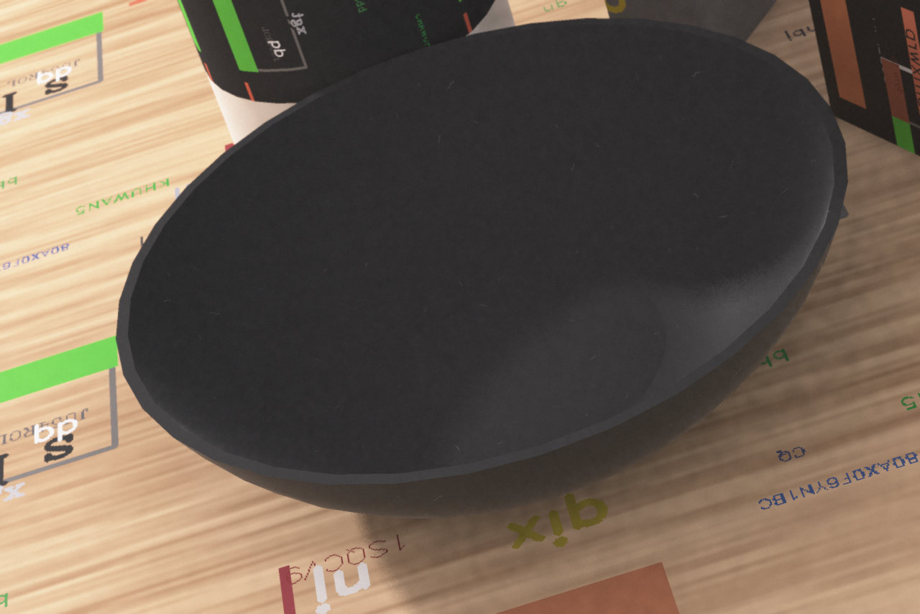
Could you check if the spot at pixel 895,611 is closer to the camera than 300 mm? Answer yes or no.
No
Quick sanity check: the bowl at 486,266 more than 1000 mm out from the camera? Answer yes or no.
No
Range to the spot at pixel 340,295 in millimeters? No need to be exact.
579 mm
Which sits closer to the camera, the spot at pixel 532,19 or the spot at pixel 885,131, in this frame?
The spot at pixel 885,131
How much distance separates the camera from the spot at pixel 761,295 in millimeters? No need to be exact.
525 mm
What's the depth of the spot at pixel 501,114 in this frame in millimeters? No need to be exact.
593 mm
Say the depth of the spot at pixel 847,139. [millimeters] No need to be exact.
593 mm
